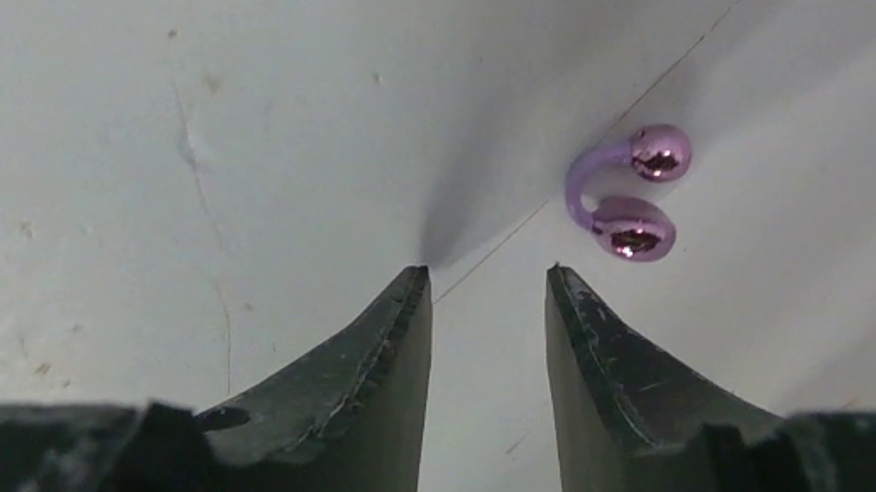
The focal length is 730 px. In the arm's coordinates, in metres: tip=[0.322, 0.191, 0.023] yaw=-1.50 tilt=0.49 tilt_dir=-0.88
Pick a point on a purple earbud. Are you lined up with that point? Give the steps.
Purple earbud: at (629, 227)
Spot straight below the gripper: (469, 251)
Error right in the picture ≈ 0.033 m
Error up in the picture ≈ 0.004 m
Picture right, in the arm's axes = (cos(yaw), sin(yaw)) = (cos(-1.50), sin(-1.50)) = (0.071, -0.997)
Picture up, in the arm's axes = (-sin(yaw), cos(yaw)) = (0.997, 0.071)
Move = error right × picture right + error up × picture up = 0.033 × (0.071, -0.997) + 0.004 × (0.997, 0.071) = (0.006, -0.033) m
Target = tip + move = (0.322, 0.191) + (0.006, -0.033) = (0.328, 0.158) m
Distance to move = √(0.006² + (-0.033)²) = 0.034 m
Lined up (within 0.02 m)? 0.034 ≥ 0.02, so no
